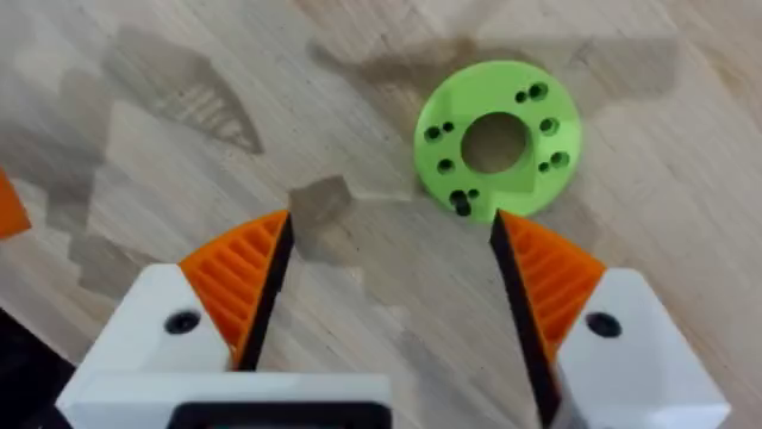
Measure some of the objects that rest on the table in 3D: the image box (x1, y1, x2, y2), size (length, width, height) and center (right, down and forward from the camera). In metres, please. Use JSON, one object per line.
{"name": "green round disc", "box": [414, 61, 581, 222], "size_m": [0.086, 0.084, 0.022], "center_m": [0.063, -0.041, 0.242]}

